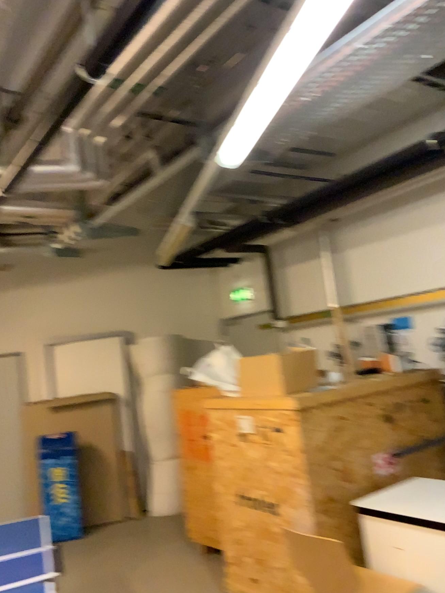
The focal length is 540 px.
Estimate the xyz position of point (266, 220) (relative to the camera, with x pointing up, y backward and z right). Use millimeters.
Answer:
(692, -4927, 402)

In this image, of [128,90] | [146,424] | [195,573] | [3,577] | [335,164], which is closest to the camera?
[3,577]

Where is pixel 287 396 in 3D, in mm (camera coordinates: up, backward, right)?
(-631, -3435, 407)

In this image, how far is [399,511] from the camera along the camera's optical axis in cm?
266

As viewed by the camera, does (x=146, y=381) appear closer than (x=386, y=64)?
No

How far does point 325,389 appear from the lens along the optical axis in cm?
338

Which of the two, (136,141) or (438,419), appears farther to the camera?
(136,141)

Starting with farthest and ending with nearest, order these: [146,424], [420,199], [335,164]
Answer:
[146,424] → [420,199] → [335,164]

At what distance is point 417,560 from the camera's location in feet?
8.77

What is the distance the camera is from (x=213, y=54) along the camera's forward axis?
298 cm

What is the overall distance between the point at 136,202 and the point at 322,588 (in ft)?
9.03

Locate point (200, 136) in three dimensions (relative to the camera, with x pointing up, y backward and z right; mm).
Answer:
(1346, -4540, -186)

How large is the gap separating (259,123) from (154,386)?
281cm

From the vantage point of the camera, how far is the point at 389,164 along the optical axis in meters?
3.97

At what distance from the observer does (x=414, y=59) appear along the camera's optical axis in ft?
8.30

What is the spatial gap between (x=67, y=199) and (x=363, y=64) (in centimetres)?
264

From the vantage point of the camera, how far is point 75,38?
292 cm

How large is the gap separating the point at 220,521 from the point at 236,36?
2887mm

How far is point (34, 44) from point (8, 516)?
3337 mm

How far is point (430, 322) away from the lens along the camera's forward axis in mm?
4658

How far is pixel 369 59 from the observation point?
8.25ft

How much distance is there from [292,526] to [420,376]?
1.30 meters
